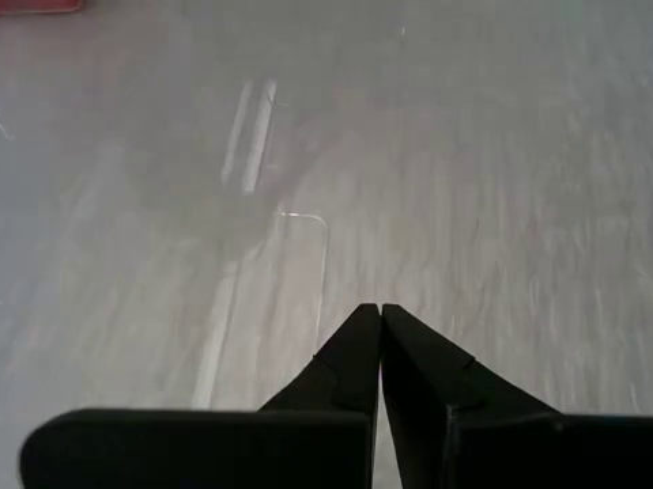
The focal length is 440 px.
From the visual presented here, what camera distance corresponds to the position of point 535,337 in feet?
0.71

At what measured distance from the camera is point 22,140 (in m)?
0.29

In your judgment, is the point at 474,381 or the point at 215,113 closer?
the point at 474,381

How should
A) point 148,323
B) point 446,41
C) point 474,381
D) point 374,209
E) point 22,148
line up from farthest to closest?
point 446,41
point 22,148
point 374,209
point 148,323
point 474,381

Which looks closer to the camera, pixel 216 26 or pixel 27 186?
pixel 27 186

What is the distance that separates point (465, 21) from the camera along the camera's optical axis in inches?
13.96

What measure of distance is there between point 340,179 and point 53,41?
0.27m

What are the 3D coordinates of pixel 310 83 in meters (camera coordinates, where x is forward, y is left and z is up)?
(0.318, 0.011, 0.116)

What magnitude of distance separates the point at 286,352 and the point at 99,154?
0.18 metres

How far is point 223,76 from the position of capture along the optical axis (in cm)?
32.4

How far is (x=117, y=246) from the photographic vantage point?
0.25m

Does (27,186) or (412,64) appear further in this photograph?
(412,64)

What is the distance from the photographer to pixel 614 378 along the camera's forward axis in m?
0.21

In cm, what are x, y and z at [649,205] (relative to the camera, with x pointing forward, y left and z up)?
(25.7, -19.0, 2.3)

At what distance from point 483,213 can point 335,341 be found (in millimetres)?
200

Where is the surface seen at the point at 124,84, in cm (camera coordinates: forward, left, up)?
(32.1, 14.8, 11.7)

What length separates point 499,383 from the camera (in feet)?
0.21

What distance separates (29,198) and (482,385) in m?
0.29

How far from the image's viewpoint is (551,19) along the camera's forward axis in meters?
0.35

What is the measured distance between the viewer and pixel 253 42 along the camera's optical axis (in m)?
0.34

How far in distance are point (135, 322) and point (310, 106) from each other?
7.10 inches

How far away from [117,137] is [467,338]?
25.2 cm

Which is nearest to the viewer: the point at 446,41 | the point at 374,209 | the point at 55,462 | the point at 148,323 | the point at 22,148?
the point at 55,462
